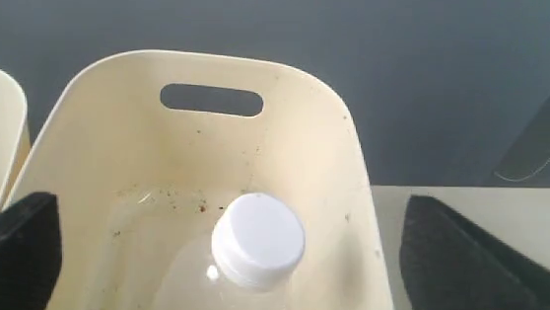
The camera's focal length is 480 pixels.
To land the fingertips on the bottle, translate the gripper 1 centimeter to the left, 18 centimeters down and 17 centimeters forward.
